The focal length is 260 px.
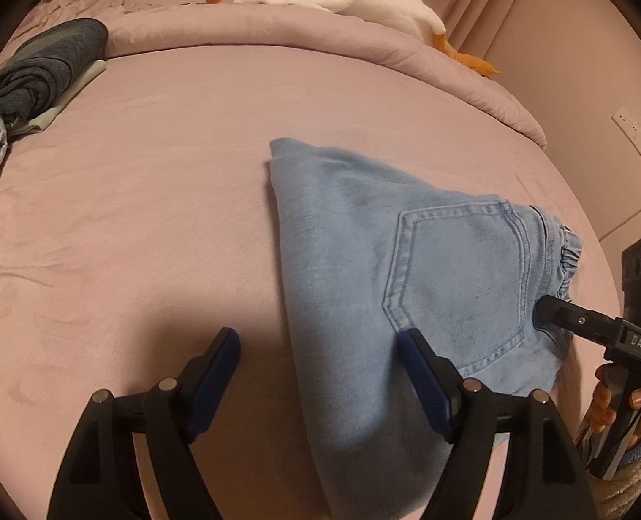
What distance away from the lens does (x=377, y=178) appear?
136 millimetres

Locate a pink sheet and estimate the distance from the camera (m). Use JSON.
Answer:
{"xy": [154, 200], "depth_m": 0.130}

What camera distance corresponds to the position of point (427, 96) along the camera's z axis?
356 millimetres

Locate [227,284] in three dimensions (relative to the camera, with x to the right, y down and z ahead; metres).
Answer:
(-0.045, 0.012, 0.119)

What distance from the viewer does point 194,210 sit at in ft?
0.44

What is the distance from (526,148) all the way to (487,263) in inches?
24.51

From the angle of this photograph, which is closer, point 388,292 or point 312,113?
point 388,292

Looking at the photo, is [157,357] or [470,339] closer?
[157,357]

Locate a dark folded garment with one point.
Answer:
(44, 70)

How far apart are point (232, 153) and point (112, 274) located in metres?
0.11

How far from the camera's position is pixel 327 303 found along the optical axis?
0.330ft

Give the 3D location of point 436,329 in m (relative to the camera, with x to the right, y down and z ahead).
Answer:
(0.055, 0.033, 0.111)

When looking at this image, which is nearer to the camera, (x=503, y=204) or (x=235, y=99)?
(x=503, y=204)

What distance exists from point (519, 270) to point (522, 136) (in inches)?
28.63

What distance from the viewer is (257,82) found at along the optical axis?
9.21 inches

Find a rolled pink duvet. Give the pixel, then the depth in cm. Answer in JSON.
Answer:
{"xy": [323, 49], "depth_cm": 34.1}

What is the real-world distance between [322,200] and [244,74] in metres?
0.25

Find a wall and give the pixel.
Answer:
[576,95]

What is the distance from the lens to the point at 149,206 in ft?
0.42

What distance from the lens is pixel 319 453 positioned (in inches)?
3.21

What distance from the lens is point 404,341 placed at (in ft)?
0.33
